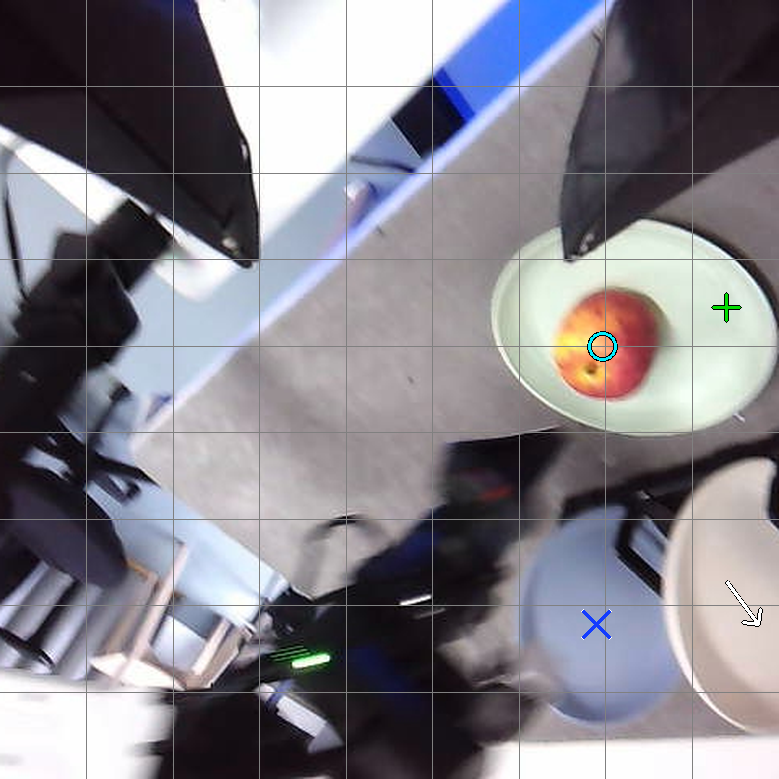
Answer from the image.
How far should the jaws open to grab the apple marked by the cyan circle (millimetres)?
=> roughly 69 millimeters
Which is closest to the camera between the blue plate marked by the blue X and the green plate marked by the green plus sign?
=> the green plate
